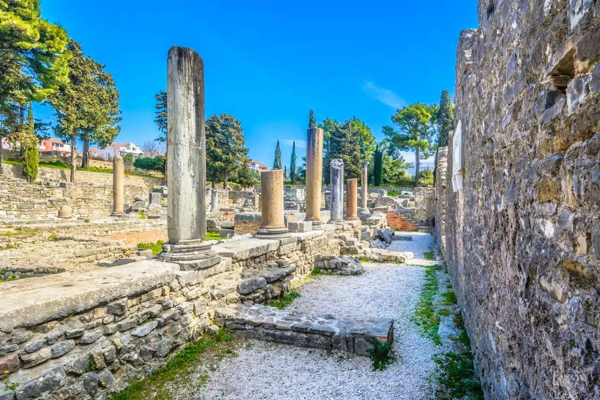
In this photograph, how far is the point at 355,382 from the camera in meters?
3.55

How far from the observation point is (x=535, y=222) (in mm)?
1777

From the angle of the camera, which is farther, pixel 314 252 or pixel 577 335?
pixel 314 252

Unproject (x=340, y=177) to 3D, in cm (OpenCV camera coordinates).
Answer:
(171, -96, 1447)

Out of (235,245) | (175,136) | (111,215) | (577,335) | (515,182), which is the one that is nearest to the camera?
(577,335)

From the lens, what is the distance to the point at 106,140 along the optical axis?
34.6 meters

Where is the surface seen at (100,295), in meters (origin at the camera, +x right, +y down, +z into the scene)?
(-1.94, 0.92, 3.32)

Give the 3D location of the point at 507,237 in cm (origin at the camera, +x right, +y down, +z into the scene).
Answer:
(142, 26, 234)

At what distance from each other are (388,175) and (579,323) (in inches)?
1737

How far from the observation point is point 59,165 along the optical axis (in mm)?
32768

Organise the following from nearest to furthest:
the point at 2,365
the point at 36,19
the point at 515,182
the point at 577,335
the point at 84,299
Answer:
the point at 577,335 → the point at 515,182 → the point at 2,365 → the point at 84,299 → the point at 36,19

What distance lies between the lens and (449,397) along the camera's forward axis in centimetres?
320

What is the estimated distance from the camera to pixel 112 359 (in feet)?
10.9

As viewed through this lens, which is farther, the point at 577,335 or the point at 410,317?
the point at 410,317

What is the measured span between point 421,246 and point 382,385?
437 inches

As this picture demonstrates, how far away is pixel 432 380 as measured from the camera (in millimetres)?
3535

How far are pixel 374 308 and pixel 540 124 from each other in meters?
4.71

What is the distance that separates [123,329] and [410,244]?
1277 centimetres

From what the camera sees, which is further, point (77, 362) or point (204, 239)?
point (204, 239)

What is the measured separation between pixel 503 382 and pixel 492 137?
1879 millimetres

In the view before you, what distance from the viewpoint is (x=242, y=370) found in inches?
150

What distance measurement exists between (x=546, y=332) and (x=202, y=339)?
397 cm

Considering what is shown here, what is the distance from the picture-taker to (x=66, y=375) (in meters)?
2.89
